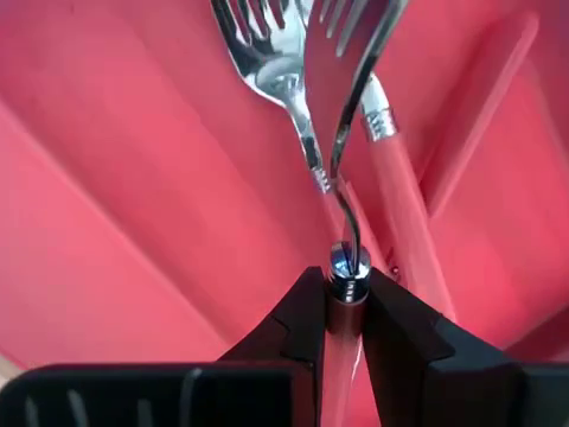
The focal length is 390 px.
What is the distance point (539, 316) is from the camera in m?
0.181

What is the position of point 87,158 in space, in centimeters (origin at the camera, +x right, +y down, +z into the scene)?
(-7.0, -2.0, 14.2)

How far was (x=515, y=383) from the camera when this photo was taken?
3.8 centimetres

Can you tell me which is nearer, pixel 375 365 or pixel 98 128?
pixel 375 365

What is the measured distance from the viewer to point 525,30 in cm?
13.2

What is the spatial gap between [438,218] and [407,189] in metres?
0.037

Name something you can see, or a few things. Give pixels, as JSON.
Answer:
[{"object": "red-handled fork", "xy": [351, 223]}]

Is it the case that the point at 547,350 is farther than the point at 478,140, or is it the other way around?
the point at 547,350

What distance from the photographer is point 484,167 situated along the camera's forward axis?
0.156 meters

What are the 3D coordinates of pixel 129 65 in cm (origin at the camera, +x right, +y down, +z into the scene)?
(-5.2, -5.0, 13.4)

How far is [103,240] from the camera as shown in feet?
0.494

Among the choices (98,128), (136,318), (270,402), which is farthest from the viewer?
(136,318)

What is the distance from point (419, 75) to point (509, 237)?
0.282 ft

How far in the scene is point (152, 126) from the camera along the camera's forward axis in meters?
0.141

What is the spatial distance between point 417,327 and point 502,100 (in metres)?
0.120

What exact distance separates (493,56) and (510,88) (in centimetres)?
1.7

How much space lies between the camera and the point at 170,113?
14.0 centimetres

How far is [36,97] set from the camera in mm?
134
